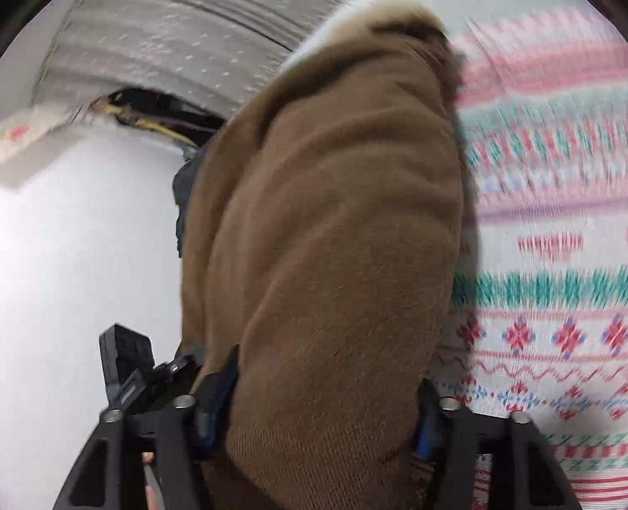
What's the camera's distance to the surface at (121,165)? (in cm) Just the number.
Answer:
143.8
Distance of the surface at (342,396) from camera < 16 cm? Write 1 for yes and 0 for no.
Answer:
1
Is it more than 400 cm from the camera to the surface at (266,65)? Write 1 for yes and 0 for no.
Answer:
0
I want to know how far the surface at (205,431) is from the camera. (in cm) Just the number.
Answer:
6.0
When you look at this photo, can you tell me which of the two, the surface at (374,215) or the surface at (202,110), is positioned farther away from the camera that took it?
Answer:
surface at (202,110)
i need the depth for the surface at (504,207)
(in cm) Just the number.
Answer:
11.5
